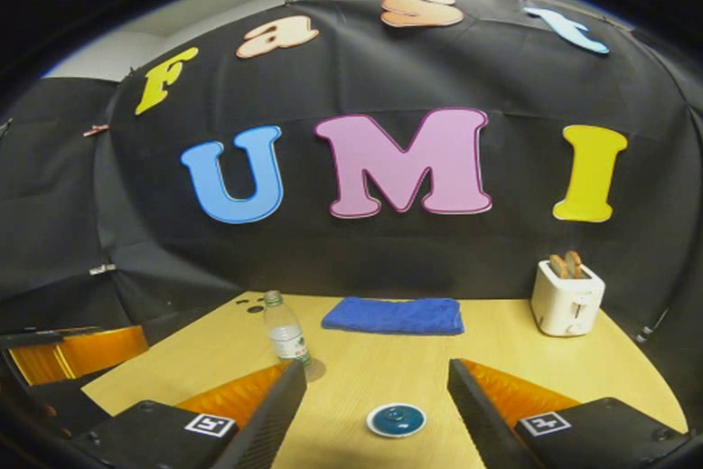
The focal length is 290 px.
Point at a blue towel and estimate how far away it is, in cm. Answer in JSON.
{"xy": [369, 315], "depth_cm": 73.9}
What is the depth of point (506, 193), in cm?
60.6
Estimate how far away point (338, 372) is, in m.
0.552
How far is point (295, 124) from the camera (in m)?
0.639
